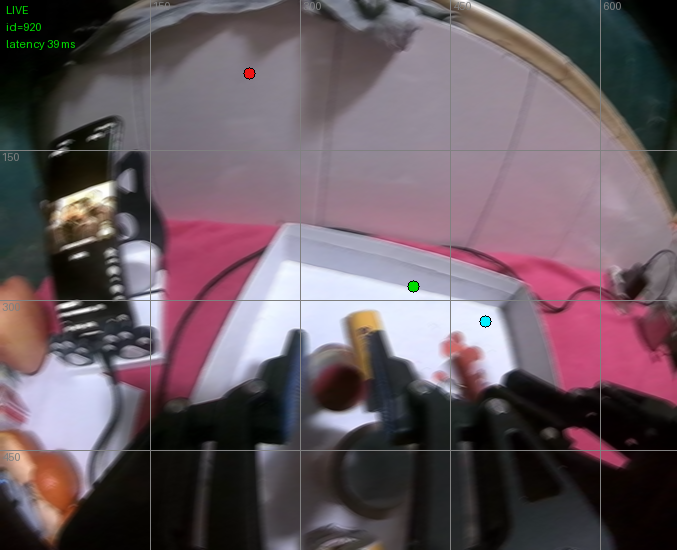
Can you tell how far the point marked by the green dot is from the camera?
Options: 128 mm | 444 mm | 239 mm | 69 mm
239 mm
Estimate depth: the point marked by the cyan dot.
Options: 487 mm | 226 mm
226 mm
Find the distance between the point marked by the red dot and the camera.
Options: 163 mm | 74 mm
163 mm
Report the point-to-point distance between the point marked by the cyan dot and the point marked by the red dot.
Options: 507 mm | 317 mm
317 mm
